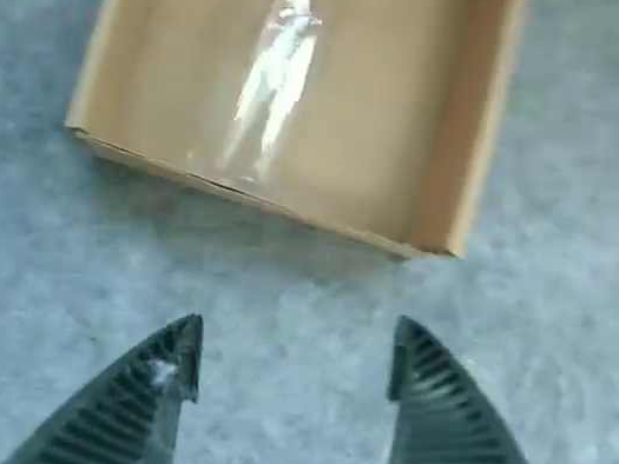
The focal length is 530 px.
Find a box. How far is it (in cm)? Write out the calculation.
Location: (454, 176)
Edge pixels: (99, 14), (502, 112)
Size in the image = sqrt((502 - 99)**2 + (112 - 14)**2) = 415 px
Physical size ~ 15.7 cm
Depth = focal length * physical size / size in the image = 530 * 15.7 / 415 = 20.1 cm
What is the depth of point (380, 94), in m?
0.247
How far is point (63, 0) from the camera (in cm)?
23.9
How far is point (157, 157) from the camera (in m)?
0.235
